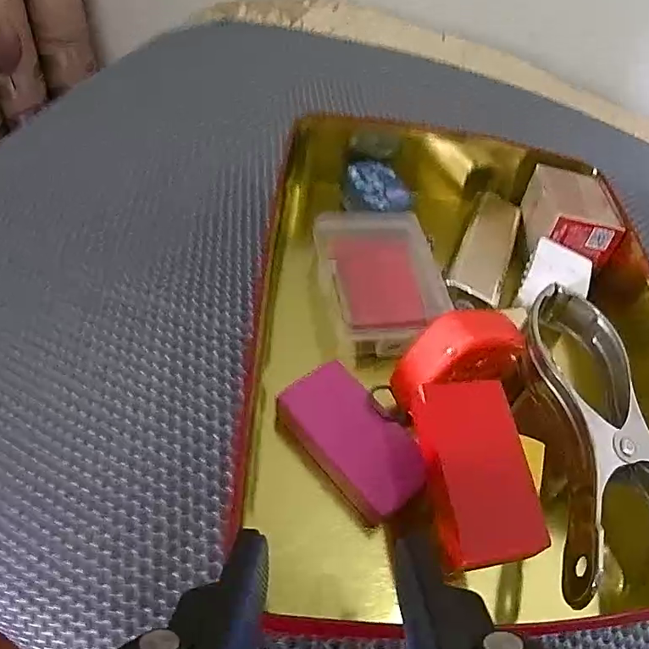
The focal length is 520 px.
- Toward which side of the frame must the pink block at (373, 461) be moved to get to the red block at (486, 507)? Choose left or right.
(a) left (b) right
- b
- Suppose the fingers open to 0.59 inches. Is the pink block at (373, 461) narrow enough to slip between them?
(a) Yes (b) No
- b
